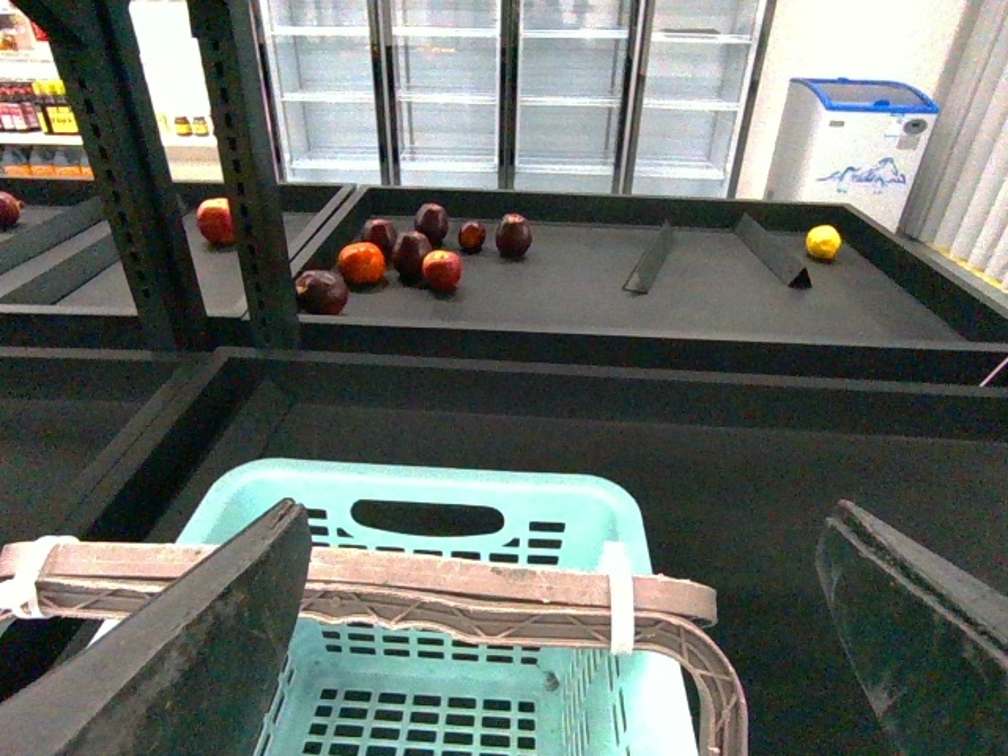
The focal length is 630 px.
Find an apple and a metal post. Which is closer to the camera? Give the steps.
Apple: pixel (443, 266), depth ~ 118.6 cm
Metal post: pixel (232, 87), depth ~ 65.9 cm
Depths: 65.9 < 118.6
Closer to the camera: metal post
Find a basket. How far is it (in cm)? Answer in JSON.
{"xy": [366, 692], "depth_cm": 49.4}
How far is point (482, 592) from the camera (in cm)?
21.8
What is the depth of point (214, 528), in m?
0.414
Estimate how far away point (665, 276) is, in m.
1.301
